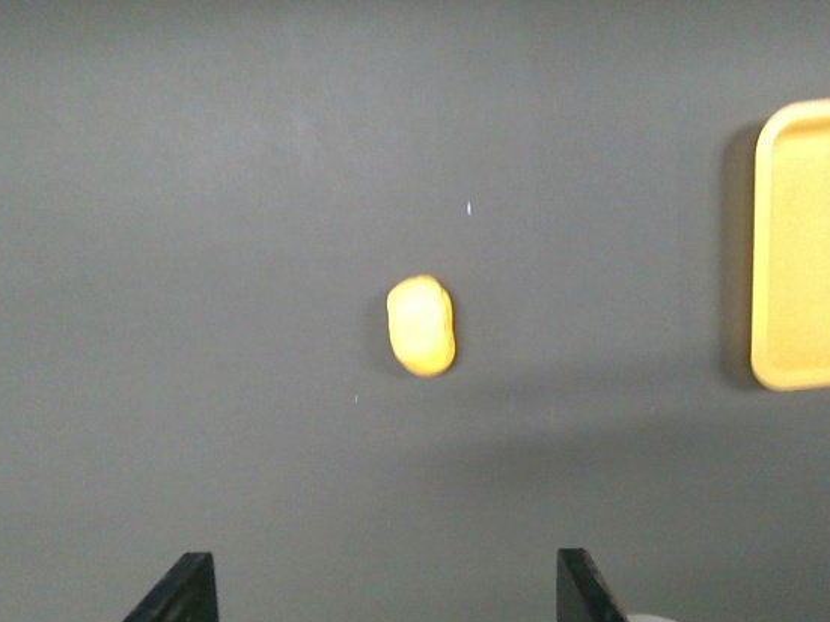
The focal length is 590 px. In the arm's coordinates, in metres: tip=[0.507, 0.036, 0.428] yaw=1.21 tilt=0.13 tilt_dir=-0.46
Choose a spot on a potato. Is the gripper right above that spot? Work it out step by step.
Potato: pixel (422, 326)
Where the gripper would land: (419, 342)
Offset right in the image ≈ 0.003 m
Offset up in the image ≈ 0.015 m
Image right, in the arm's axes = (cos(yaw), sin(yaw)) = (cos(1.21), sin(1.21)) = (0.353, 0.936)
Image up, in the arm's axes = (-sin(yaw), cos(yaw)) = (-0.936, 0.353)
Move = offset right × image right + offset up × image up = 0.003 × (0.353, 0.936) + 0.015 × (-0.936, 0.353) = (-0.013, 0.008) m
Goal = tip + move = (0.507, 0.036) + (-0.013, 0.008) = (0.494, 0.044) m
Distance to move = √((-0.013)² + 0.008²) = 0.015 m
Lined up (within 0.02 m)? 0.015 < 0.02, so yes
